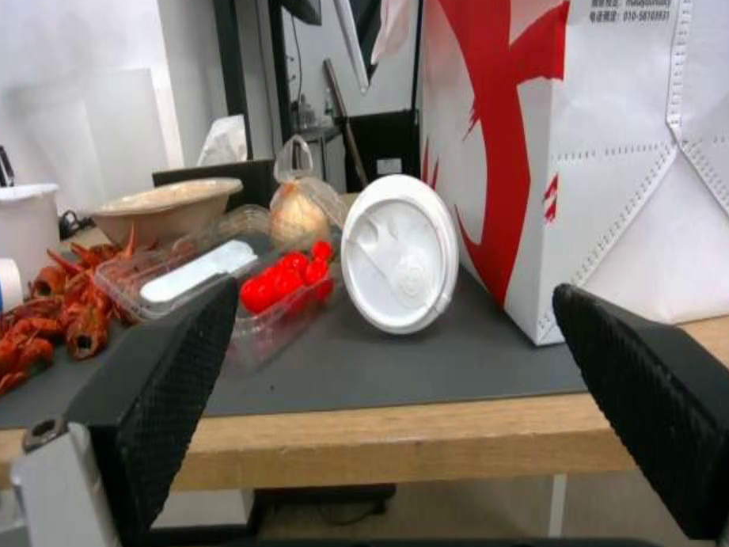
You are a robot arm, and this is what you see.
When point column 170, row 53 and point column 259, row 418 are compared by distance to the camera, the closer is point column 259, row 418.
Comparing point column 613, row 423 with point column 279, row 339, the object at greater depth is point column 279, row 339.
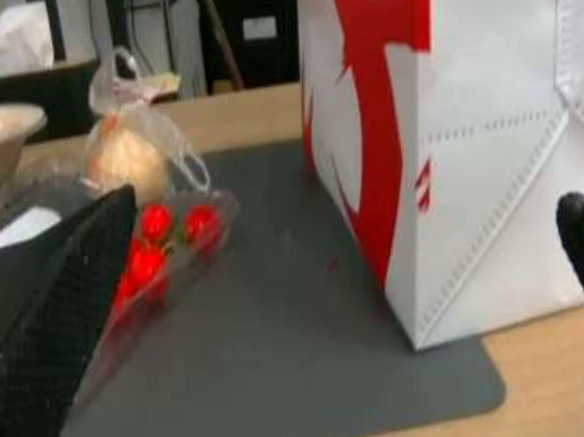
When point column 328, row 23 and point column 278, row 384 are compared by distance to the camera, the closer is point column 278, row 384.
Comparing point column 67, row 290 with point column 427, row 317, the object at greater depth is point column 427, row 317.
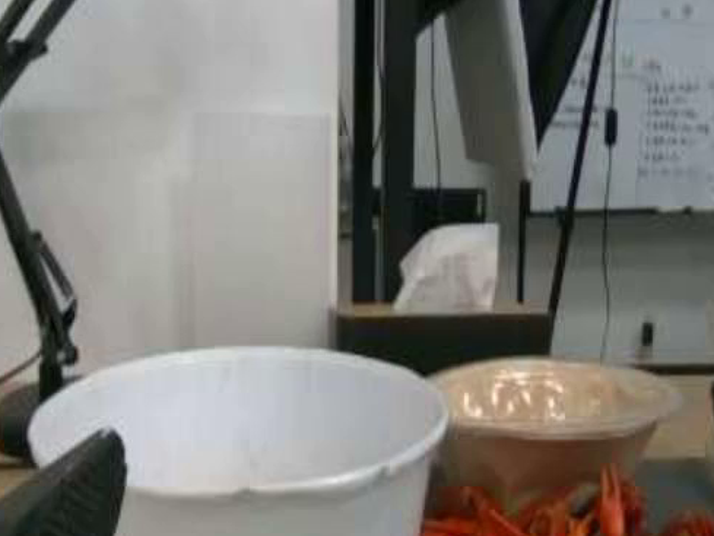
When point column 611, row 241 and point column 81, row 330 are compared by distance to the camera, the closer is point column 81, row 330.
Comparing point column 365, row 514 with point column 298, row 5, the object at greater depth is point column 298, row 5.
